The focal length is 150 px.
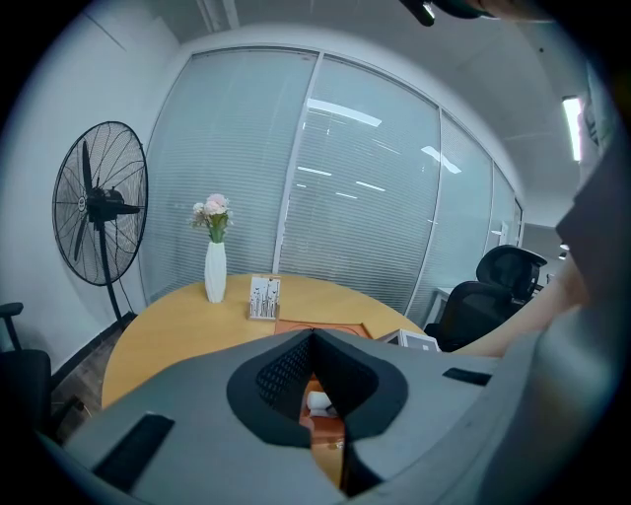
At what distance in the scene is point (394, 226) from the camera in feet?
3.252

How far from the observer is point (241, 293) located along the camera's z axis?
576 mm

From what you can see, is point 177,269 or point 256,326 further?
point 177,269

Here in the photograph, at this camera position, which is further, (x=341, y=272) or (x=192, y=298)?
(x=341, y=272)

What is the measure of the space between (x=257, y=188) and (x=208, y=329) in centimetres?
75.7

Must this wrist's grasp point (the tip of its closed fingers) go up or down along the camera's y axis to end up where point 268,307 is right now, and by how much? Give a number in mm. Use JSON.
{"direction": "down", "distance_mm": 131}

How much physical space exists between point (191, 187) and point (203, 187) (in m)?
0.091

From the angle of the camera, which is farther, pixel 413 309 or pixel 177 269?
pixel 413 309

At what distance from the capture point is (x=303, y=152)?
79.8 cm

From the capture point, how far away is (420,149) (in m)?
0.906

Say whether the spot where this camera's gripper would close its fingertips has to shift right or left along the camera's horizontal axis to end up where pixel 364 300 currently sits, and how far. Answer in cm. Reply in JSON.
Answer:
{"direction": "right", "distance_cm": 24.1}

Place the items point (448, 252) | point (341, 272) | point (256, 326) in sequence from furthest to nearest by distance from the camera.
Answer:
point (448, 252) → point (341, 272) → point (256, 326)

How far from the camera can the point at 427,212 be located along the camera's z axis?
102.1cm

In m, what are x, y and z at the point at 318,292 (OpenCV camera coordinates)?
(0.013, 0.205, 0.741)

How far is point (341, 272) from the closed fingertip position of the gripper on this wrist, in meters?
0.900

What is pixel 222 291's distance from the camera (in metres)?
0.480

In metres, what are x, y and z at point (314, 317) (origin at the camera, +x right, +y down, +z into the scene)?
(-0.009, 0.243, 0.528)

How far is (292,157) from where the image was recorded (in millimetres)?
793

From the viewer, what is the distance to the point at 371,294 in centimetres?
107.2

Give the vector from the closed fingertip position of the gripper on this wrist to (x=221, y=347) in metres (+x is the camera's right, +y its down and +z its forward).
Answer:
(-0.250, 0.191, 0.193)

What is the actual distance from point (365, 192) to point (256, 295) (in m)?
0.863

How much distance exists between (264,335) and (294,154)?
920 millimetres

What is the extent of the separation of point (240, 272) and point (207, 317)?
518 millimetres

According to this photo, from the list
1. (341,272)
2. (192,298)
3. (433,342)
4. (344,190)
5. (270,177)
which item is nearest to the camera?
(433,342)

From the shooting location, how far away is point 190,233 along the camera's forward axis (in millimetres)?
785

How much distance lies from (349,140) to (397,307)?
1.346 m

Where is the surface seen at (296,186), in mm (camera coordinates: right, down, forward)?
(-119, -386, 835)
